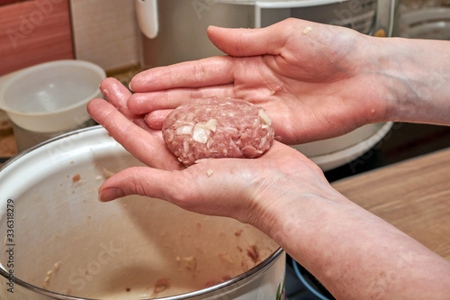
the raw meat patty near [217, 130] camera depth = 0.558 m
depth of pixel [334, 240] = 0.473 m
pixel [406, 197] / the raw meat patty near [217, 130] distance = 0.239 m
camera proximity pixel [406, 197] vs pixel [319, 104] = pixel [319, 104]
